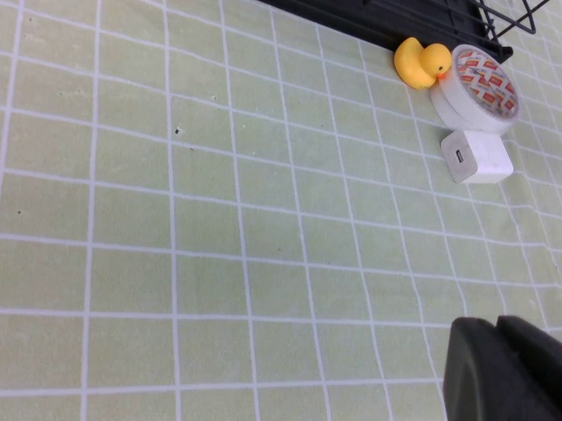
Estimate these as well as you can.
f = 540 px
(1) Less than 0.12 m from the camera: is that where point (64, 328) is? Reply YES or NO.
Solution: NO
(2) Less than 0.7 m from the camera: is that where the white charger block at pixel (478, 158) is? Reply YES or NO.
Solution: YES
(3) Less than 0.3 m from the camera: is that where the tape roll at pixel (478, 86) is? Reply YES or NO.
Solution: NO
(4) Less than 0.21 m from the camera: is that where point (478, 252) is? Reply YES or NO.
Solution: NO
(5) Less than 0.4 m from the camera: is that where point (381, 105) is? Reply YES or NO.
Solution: NO
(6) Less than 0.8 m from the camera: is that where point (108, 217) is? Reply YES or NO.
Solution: YES
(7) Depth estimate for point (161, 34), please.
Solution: 0.404 m
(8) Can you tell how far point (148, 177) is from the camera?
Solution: 0.345 m
